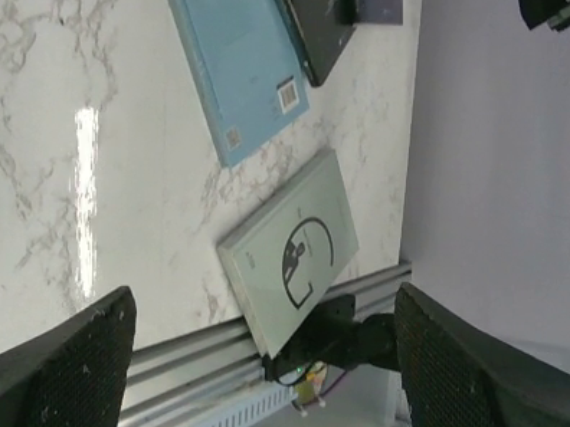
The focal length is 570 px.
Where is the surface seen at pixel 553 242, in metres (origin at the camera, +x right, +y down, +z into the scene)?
(0.395, 0.043, 0.840)

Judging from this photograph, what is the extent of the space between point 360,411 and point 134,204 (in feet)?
1.89

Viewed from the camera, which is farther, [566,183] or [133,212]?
[566,183]

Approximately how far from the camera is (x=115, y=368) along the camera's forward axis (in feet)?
0.42

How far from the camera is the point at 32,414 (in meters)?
0.08

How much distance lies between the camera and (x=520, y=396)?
7.5cm

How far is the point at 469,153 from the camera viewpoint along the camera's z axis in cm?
89.8

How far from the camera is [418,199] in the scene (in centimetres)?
95.6

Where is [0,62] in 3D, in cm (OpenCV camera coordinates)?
(-19.2, -10.2, 37.3)

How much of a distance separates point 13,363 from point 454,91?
2.945 feet

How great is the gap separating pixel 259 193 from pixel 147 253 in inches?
6.37

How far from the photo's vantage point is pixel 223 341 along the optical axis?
601 mm

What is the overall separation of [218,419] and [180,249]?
20.4cm

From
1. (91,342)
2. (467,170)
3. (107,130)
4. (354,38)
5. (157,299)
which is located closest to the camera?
(91,342)

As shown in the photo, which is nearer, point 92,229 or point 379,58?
point 92,229

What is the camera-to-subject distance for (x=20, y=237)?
40.1 centimetres

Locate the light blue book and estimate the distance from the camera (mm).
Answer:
(231, 43), 531 mm

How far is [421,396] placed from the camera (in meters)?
0.12

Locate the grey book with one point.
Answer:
(291, 250)
